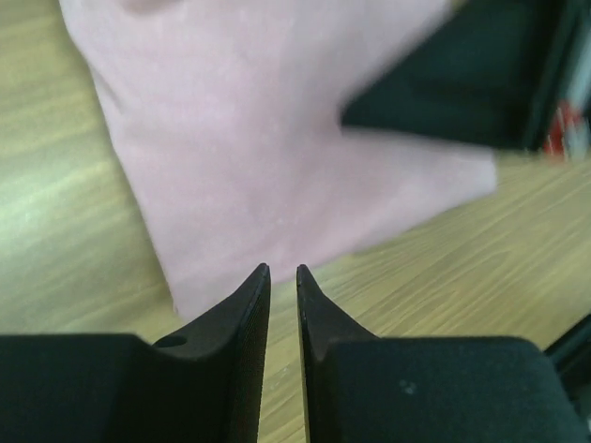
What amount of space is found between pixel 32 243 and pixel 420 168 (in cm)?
25.1

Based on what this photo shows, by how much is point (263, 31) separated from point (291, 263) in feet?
0.48

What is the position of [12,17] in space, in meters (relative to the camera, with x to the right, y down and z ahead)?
(-0.136, -0.099, 0.178)

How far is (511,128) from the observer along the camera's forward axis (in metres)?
0.15

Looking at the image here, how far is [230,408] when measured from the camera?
6.6 cm

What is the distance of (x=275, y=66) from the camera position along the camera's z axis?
0.23 m

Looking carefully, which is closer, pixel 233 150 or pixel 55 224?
pixel 55 224

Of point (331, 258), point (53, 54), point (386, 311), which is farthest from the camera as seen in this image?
point (386, 311)

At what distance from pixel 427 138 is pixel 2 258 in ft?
0.71

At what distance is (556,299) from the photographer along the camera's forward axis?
0.35 m

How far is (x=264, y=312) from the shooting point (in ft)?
0.39

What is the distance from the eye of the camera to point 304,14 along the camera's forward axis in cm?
23.2

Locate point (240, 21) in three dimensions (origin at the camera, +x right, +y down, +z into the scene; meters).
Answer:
(-0.032, -0.119, 0.217)

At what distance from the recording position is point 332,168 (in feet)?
0.81

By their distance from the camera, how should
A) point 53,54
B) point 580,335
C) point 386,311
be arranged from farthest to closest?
1. point 580,335
2. point 386,311
3. point 53,54

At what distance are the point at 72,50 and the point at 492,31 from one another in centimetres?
19.5

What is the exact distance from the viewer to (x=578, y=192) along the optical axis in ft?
1.14

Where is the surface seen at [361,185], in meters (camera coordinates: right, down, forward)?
(0.046, -0.025, 0.257)

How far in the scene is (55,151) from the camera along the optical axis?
0.19 metres

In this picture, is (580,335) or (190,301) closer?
(190,301)

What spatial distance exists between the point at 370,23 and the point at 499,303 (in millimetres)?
254

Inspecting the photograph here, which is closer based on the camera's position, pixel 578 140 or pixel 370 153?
pixel 578 140
